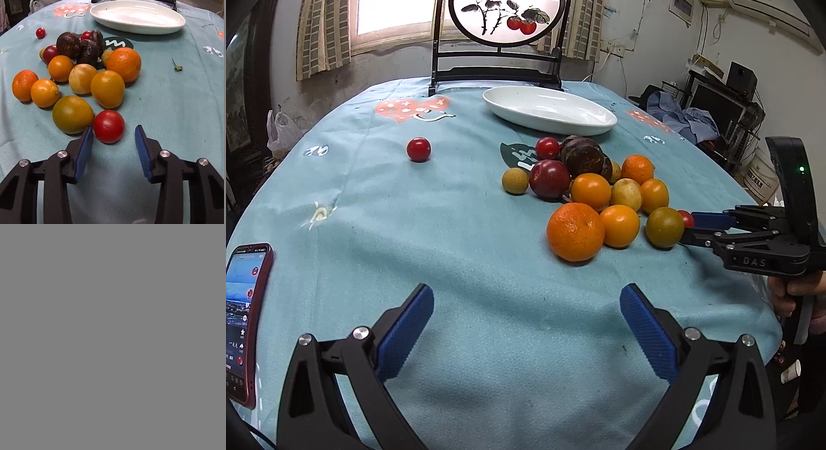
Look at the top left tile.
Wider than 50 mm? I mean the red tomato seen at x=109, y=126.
no
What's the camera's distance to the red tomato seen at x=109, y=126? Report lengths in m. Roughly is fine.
about 0.11 m
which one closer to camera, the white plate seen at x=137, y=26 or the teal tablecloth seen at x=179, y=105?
the teal tablecloth
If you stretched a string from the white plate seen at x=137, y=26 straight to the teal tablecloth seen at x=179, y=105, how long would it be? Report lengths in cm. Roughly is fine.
about 16 cm
